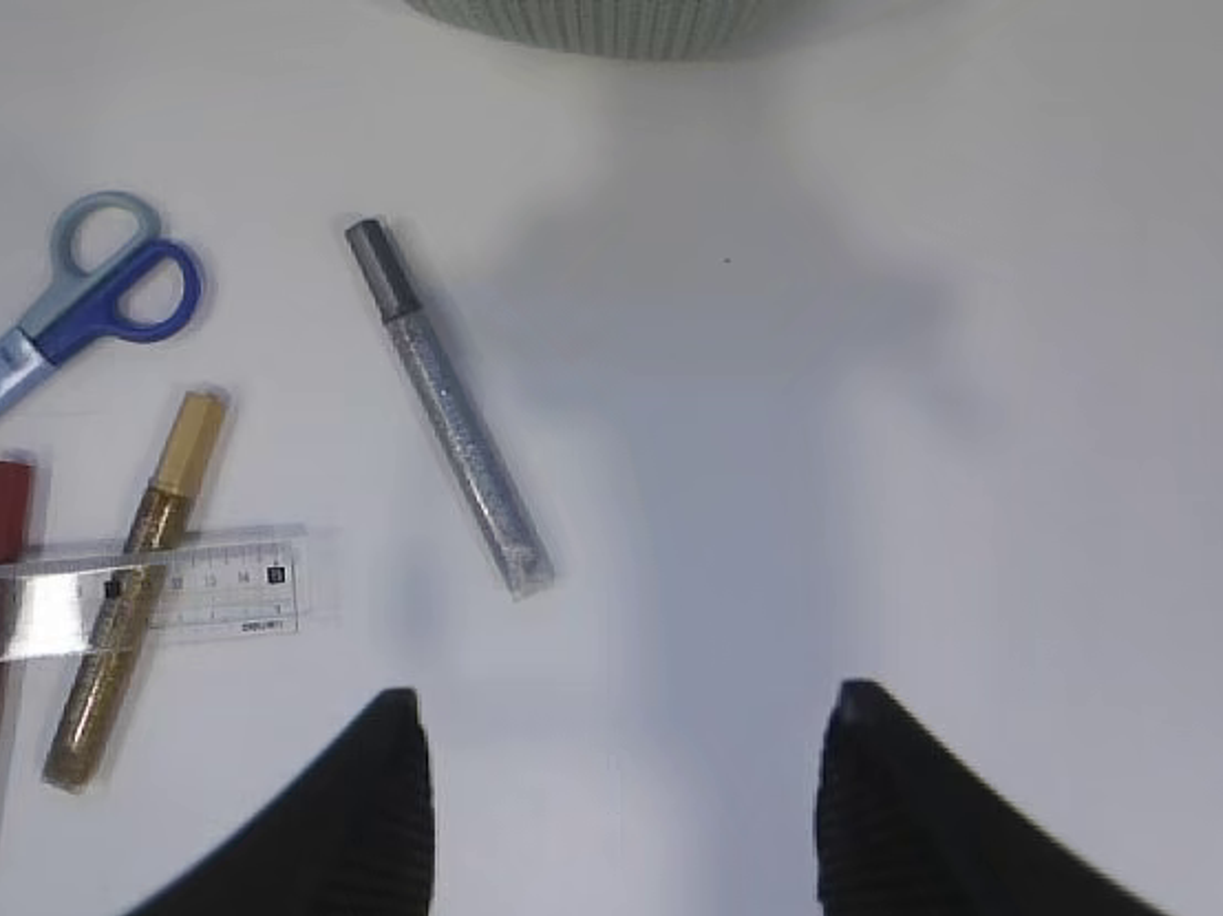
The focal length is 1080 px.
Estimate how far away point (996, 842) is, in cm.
8.4
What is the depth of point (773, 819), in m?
0.35
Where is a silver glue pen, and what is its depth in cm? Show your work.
Position in the image: (473, 453)
Edges: (362, 220), (536, 590)
Apparent span = √((536 - 362)² + (590 - 220)²) = 409 px
Real span ≈ 12.9 cm
Depth = focal length × real span / apparent span = 1080 × 12.9 / 409 = 34.1 cm
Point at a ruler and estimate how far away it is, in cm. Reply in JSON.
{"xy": [232, 586], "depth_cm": 33.8}
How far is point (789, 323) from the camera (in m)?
0.35
